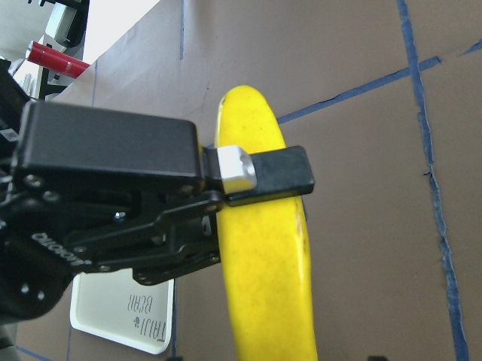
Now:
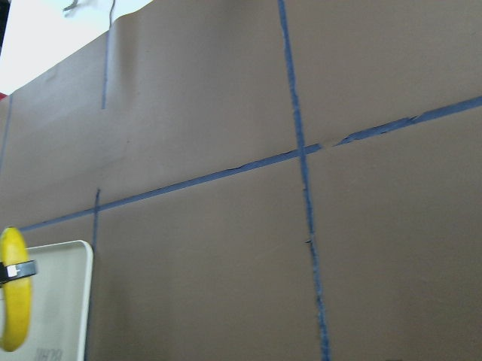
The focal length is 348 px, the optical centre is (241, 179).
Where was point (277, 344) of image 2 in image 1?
[386, 292]
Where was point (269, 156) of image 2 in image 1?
[372, 79]
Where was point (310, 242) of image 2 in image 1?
[429, 174]
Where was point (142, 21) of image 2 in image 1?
out of view
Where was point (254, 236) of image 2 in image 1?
[354, 173]
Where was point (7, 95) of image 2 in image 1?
[92, 63]
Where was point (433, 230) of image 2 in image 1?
out of view
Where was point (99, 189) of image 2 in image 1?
hidden
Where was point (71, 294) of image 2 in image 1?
hidden
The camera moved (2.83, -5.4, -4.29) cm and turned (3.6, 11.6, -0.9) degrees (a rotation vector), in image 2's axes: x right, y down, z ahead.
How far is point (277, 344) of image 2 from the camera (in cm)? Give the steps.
In image 1: (386, 292)
Lens distortion: small
Without the rotation = (386, 292) rotated by (-3.6, -11.6, 0.9) degrees = (309, 311)
Parallax in y = 311 − 344 = -33 px
Pixels from centre = 311 − 179 = 132 px
Depth = (focal length × move down − pixels from centre × move ahead) ÷ parallax = (348 × (-5.4) − 132 × (-4.29)) ÷ (-33) = (-1879.2 − (-566.28)) ÷ (-33) = -1312.92 ÷ (-33) = 39.8 cm
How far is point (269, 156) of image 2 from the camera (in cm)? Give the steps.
In image 1: (372, 79)
Lens distortion: small
Without the rotation = (372, 79) rotated by (-3.6, -11.6, 0.9) degrees = (296, 108)
Parallax in y = 108 − 156 = -48 px
Pixels from centre = 108 − 179 = -71 px
Depth = (focal length × move down − pixels from centre × move ahead) ÷ parallax = (348 × (-5.4) − (-71) × (-4.29)) ÷ (-48) = (-1879.2 − 304.59) ÷ (-48) = -2183.79 ÷ (-48) = 45.5 cm
